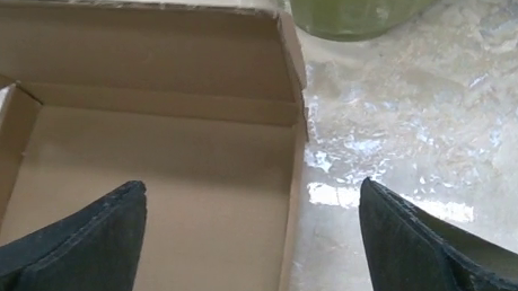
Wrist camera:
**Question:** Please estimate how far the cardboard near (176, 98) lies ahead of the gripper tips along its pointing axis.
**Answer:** 4.5 inches ahead.

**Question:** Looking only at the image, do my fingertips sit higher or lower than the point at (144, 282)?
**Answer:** The fingertips are higher in the image.

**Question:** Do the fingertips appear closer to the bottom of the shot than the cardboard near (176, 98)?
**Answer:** Yes.

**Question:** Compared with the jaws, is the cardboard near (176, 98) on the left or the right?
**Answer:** From what I can see, left.

